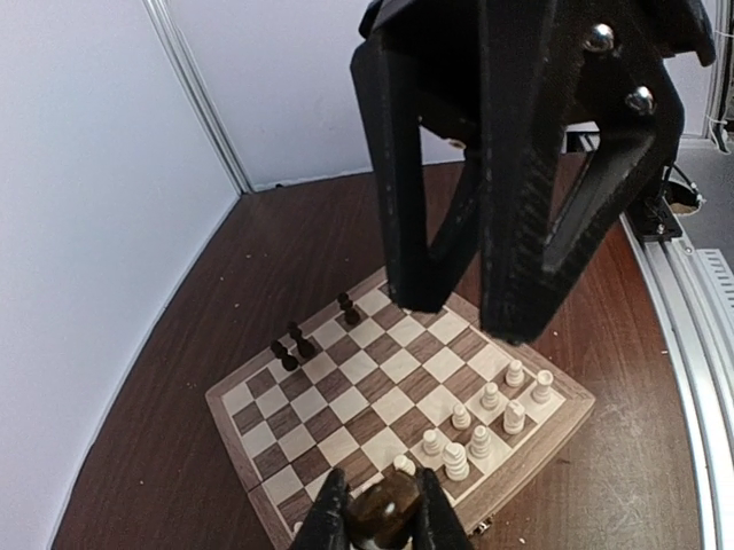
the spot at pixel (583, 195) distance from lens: 0.08 m.
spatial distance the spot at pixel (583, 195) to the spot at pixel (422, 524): 0.08 m.
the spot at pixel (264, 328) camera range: 0.49 m.
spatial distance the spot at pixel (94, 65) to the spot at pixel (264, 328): 0.53 m.
